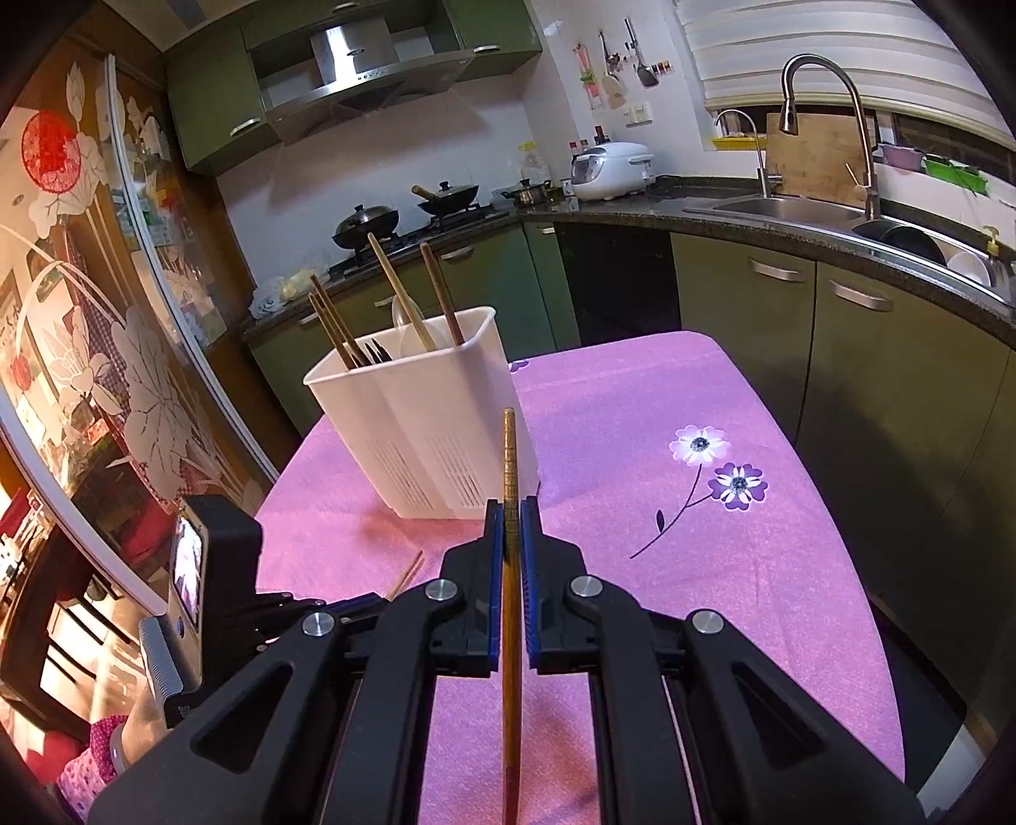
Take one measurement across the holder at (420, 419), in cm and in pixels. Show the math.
Real size: about 16.3 cm
Edges: (394, 328), (448, 518)
Size in pixels = sqrt((448 - 394)^2 + (518 - 328)^2) = 198 px
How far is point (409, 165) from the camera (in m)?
1.725
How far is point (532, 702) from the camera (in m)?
0.186
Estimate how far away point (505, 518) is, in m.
0.114
